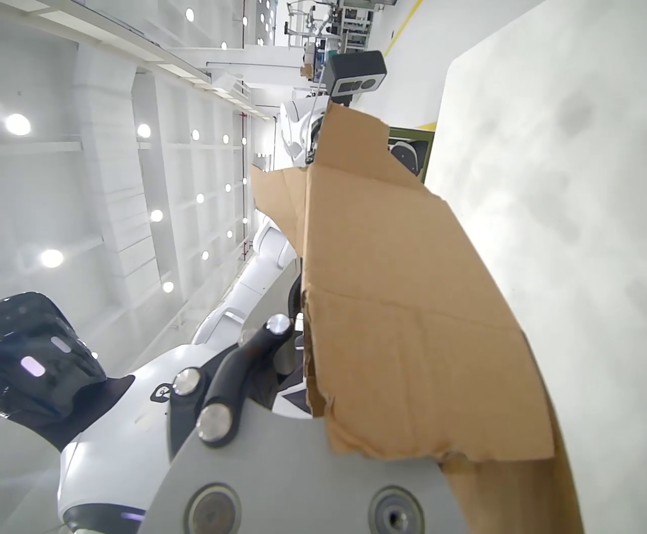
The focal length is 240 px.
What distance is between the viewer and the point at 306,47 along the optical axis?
16.580 ft

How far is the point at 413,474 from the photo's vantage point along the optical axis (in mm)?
49

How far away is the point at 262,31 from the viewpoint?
250.56 inches

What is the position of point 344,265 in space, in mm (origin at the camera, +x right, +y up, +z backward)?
(9, -4, -81)

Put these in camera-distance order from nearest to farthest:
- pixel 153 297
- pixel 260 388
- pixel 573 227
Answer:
pixel 260 388, pixel 573 227, pixel 153 297

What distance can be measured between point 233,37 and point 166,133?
3.742 m

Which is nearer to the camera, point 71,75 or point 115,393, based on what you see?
point 115,393

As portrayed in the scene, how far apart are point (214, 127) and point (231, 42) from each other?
2.356 meters

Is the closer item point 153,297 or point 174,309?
point 153,297

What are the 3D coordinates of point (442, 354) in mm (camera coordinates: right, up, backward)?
(37, -30, -70)

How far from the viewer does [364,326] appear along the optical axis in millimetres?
70

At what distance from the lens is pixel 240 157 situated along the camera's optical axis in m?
7.836

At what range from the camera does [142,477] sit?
0.260 meters

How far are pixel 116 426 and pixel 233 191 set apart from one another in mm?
8106

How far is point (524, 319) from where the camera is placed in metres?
0.327

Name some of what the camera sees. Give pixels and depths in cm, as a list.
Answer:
- carton (405, 329): 7.2 cm

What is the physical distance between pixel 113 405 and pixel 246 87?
27.572ft

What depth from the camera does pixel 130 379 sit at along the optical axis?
0.383 metres
